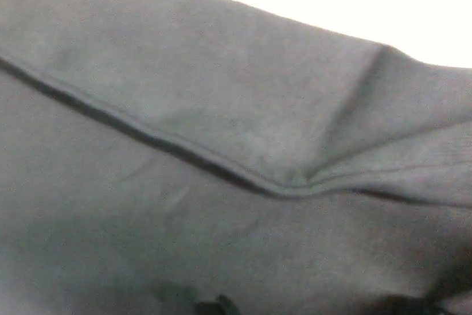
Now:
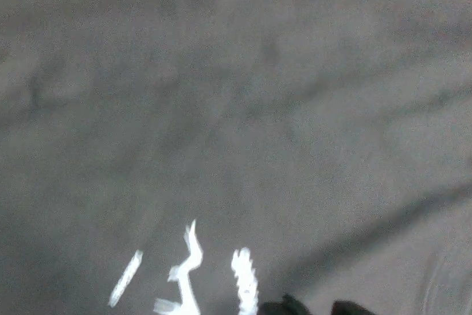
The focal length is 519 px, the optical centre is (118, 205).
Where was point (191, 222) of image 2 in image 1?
out of view
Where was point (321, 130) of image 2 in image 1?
out of view
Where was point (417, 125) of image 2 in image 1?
out of view
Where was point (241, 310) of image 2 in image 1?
out of view
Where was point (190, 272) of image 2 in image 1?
out of view
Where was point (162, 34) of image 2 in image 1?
out of view
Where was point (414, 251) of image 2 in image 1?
out of view
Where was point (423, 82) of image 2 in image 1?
out of view
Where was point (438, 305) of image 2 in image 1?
out of view
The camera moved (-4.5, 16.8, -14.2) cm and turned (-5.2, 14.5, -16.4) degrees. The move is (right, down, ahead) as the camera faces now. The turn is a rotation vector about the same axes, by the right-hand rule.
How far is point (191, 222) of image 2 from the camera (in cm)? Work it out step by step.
Same point in image 1: out of view, so can't triangulate
Estimated depth ≈ 28.2 cm
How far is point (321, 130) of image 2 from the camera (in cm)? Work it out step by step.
Same point in image 1: out of view, so can't triangulate
Estimated depth ≈ 28.5 cm
